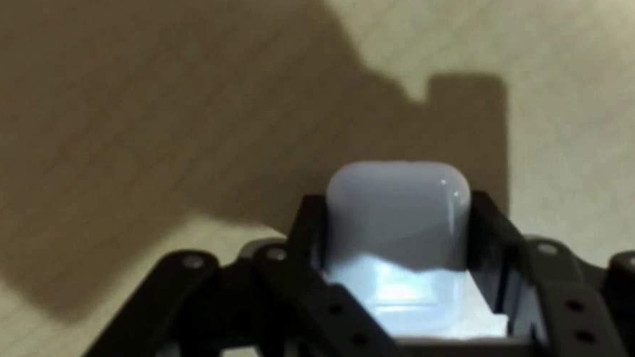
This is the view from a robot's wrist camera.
Operator: Which lies at the greater depth: the surface at 429,280 or the surface at 479,307? Answer in a sentence.
Robot: As for the surface at 429,280 and the surface at 479,307, the farther away is the surface at 479,307.
Operator: Which lies at the greater depth: the surface at 336,43 or the surface at 122,347? Answer in a sentence.
Robot: As for the surface at 336,43 and the surface at 122,347, the farther away is the surface at 336,43.
Operator: Which lies at the greater depth: the surface at 439,68 or the surface at 429,225? Answer in a sentence.
Robot: As for the surface at 439,68 and the surface at 429,225, the farther away is the surface at 439,68.
Operator: depth from camera for the surface at 497,130
Tell me briefly.
Robot: The surface at 497,130 is at a depth of 18.8 cm.
